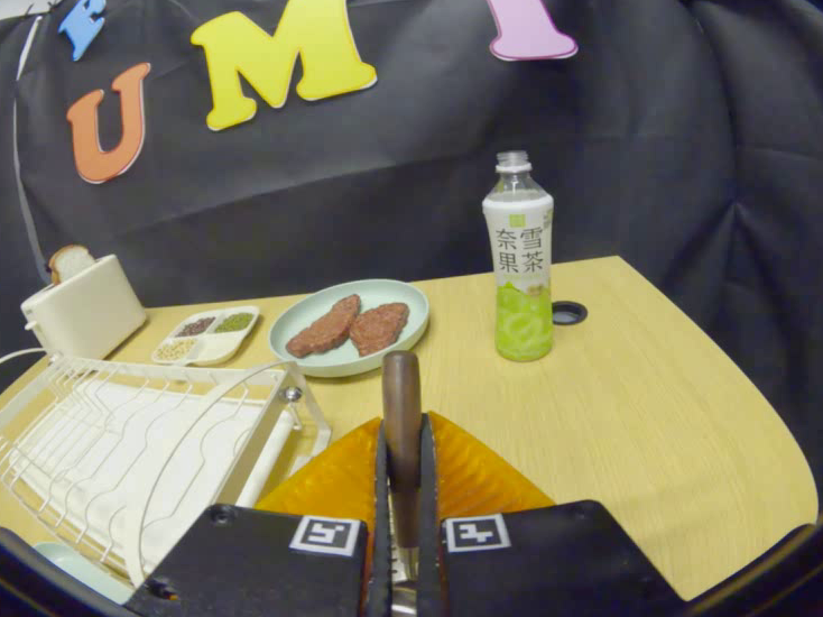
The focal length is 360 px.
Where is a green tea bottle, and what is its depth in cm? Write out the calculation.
Position in the image: (521, 258)
Edges: (492, 255), (551, 255)
Apparent size = 551 − 492 = 59 px
Physical size ≈ 5.2 cm
Distance from the camera = focal length × physical size ÷ apparent size = 360 × 5.2 ÷ 59 = 31.7 cm
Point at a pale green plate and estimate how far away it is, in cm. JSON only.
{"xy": [351, 327], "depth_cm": 42.8}
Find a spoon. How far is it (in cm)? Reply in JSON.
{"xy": [400, 408], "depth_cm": 12.4}
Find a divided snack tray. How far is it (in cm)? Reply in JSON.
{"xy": [207, 335], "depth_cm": 46.2}
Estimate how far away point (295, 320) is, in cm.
46.4
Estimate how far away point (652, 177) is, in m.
0.53
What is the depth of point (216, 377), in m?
0.27
